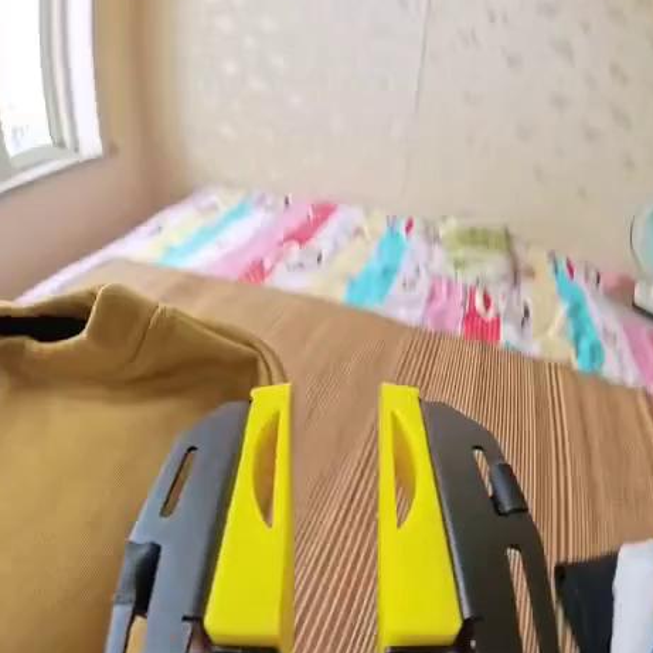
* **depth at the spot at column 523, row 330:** 36.7 inches
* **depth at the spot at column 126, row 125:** 64.2 inches
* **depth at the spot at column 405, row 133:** 54.9 inches
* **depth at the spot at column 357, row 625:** 14.8 inches
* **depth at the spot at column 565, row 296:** 43.4 inches
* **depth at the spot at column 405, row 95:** 51.9 inches
